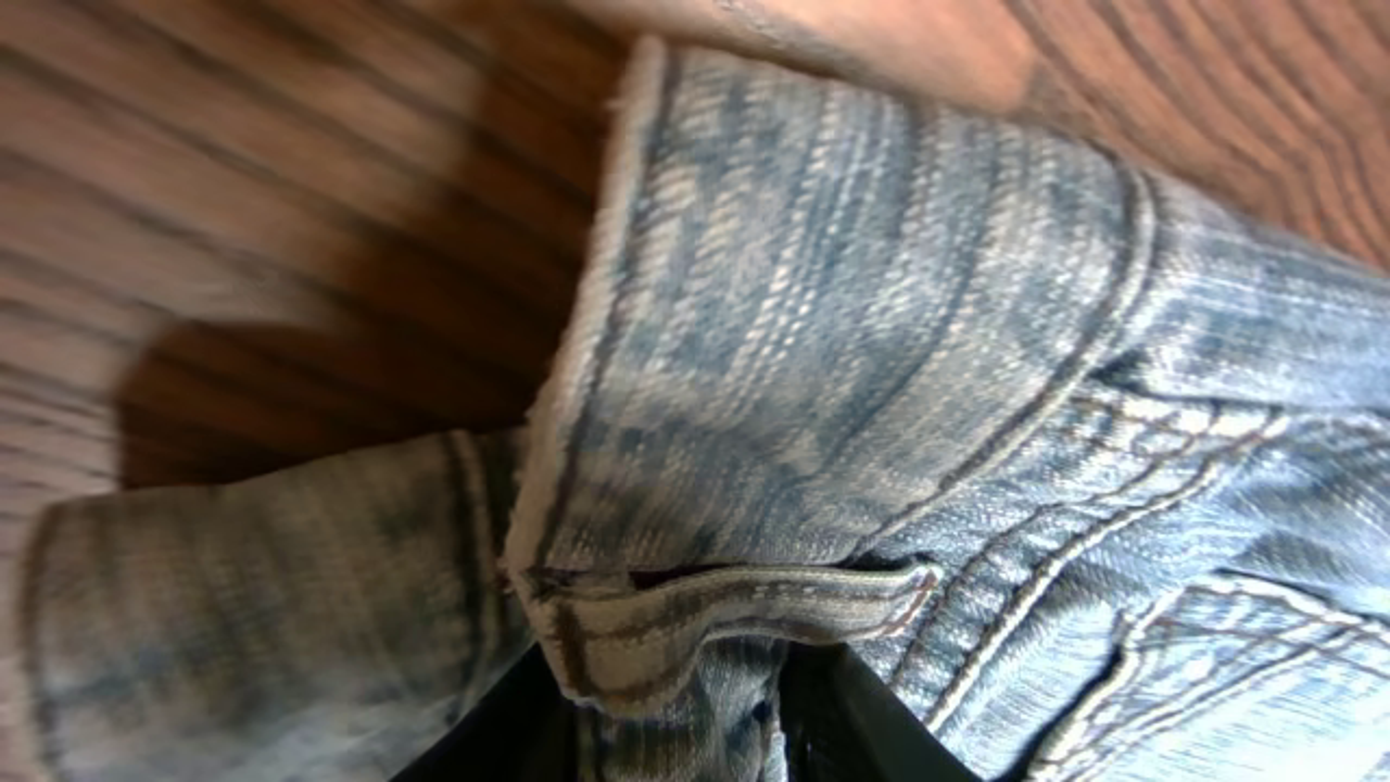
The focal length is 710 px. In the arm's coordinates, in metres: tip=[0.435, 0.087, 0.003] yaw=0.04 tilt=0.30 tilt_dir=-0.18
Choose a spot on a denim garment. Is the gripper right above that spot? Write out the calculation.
Denim garment: at (963, 424)
Going straight down, the gripper lands at: (690, 642)
Gap right in the image ≈ 0.034 m
Gap up in the image ≈ 0.030 m
Image right, in the arm's axes = (cos(yaw), sin(yaw)) = (cos(0.04), sin(0.04)) = (0.999, 0.040)
Image up, in the arm's axes = (-sin(yaw), cos(yaw)) = (-0.040, 0.999)
Move = gap right × image right + gap up × image up = 0.034 × (0.999, 0.040) + 0.030 × (-0.040, 0.999) = (0.033, 0.031) m
New position = tip + move = (0.435, 0.087) + (0.033, 0.031) = (0.468, 0.118) m
Length of the move = √(0.033² + 0.031²) = 0.045 m
Lined up (within 0.02 m)? 0.045 ≥ 0.02, so no
